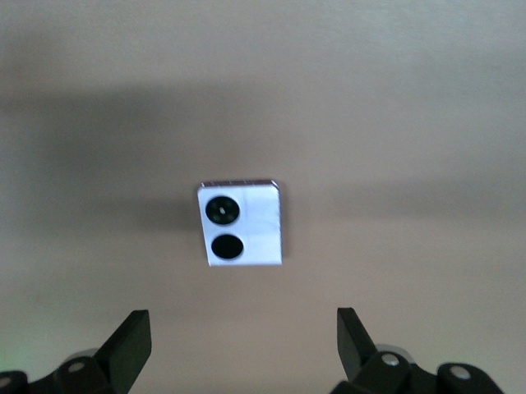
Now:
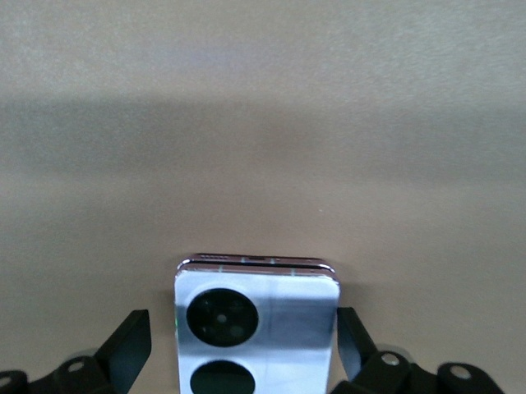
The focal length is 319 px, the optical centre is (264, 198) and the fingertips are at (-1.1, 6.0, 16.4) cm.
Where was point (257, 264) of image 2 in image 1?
[237, 184]
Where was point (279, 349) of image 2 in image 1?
[252, 225]
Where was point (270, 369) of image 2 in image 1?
[250, 237]
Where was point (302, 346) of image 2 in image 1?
[264, 224]
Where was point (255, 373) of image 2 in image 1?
[242, 239]
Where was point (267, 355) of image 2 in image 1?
[247, 229]
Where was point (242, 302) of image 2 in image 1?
[231, 202]
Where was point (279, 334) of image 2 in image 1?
[252, 217]
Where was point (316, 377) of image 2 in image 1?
[274, 240]
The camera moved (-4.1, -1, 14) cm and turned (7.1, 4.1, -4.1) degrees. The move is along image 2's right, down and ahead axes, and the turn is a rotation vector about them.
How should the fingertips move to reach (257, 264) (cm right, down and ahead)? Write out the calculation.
Same point in image 1: (237, 184)
Lens distortion: small
Without the rotation = (237, 184) rotated by (-7.1, -4.1, 4.1) degrees = (213, 221)
Disparity in x = 213 - 257 = -44 px
Pixels from centre = 213 - 264 = -51 px
Depth = (focal length · move right - pixels from centre · move ahead) / disparity = (319 · (-4.1) - (-51) · 14) / (-44) = (-1307.9 - (-714)) / (-44) = -593.9 / (-44) = 13.5 cm
Right of the camera = (x - centre x) · depth / focal length = (257 - 264) · 13.5 / 319 = -0.3 cm
Down from the camera = (y - centre y) · depth / focal length = (264 - 198) · 13.5 / 319 = 2.8 cm
From the fingertips = (right, down, depth) - fingertips = (-0.3, 2.8, 13.5) - (-1.1, 6.0, 16.4) = (0.8, -3.2, -2.9) cm
Would the fingertips close on that exact spot? no
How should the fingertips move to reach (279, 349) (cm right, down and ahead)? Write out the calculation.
Same point in image 1: (252, 225)
Lens distortion: small
Without the rotation = (252, 225) rotated by (-7.1, -4.1, 4.1) degrees = (225, 264)
Disparity in y = 264 - 349 = -85 px
Pixels from centre = 264 - 198 = 66 px
Depth = (focal length · move down - pixels from centre · move ahead) / disparity = (319 · (-1) - 66 · 14) / (-85) = (-319 - 924) / (-85) = -1243 / (-85) = 14.6 cm
Right of the camera = (x - centre x) · depth / focal length = (279 - 264) · 14.6 / 319 = 0.7 cm
Down from the camera = (y - centre y) · depth / focal length = (349 - 198) · 14.6 / 319 = 6.9 cm
From the fingertips = (right, down, depth) - fingertips = (0.7, 6.9, 14.6) - (-1.1, 6.0, 16.4) = (1.8, 0.9, -1.8) cm
Would the fingertips close on that exact spot? yes
